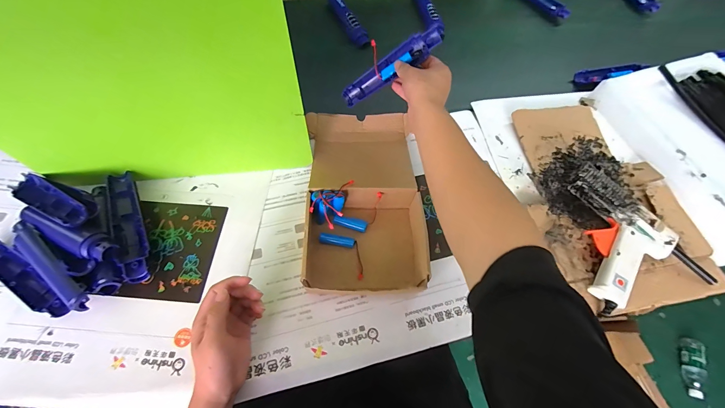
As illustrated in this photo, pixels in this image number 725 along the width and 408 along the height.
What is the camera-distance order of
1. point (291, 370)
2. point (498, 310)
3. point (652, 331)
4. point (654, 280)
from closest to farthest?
point (498, 310) < point (291, 370) < point (654, 280) < point (652, 331)

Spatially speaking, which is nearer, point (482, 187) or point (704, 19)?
point (482, 187)

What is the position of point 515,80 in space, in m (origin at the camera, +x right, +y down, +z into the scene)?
(0.319, -0.258, 0.636)

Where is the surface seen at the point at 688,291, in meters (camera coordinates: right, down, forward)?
(0.466, 0.125, 0.438)

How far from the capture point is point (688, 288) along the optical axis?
439mm

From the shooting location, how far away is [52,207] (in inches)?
16.78

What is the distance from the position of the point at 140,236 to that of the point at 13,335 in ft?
0.63

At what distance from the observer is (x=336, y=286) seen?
1.415 ft

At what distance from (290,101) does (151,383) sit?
67.2cm

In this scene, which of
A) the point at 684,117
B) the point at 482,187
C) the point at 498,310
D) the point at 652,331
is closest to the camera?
the point at 498,310

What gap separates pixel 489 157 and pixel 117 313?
61.3cm

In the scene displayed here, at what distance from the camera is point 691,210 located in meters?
0.49

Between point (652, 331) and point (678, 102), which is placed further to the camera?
point (652, 331)

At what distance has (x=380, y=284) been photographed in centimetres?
43.6

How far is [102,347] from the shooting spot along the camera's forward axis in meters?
0.39

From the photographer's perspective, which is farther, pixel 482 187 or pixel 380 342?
pixel 380 342

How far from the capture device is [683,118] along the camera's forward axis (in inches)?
22.15

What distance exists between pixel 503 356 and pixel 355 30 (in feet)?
2.22

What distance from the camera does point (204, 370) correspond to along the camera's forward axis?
0.32 metres

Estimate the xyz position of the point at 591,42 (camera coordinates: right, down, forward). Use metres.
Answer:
(0.549, -0.387, 0.734)

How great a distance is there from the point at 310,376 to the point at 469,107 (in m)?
0.53

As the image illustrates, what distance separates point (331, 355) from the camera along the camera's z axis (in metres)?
0.39

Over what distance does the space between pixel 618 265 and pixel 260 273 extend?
50.3 cm
